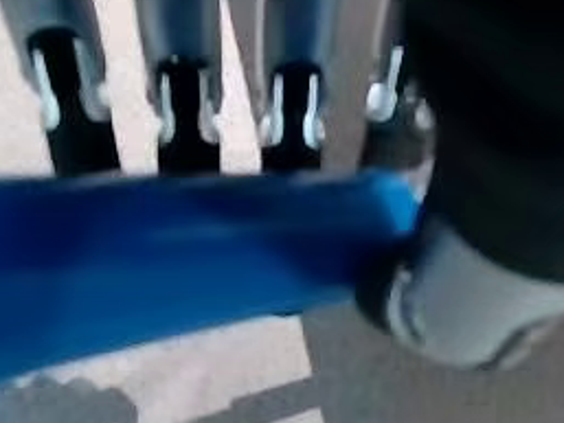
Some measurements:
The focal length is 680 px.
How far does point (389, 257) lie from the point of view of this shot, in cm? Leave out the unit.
17.2
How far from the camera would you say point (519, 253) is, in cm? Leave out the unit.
12.6
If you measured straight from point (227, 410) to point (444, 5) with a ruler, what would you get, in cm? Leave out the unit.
43.7
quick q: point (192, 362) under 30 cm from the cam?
no
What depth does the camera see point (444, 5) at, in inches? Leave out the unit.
3.8
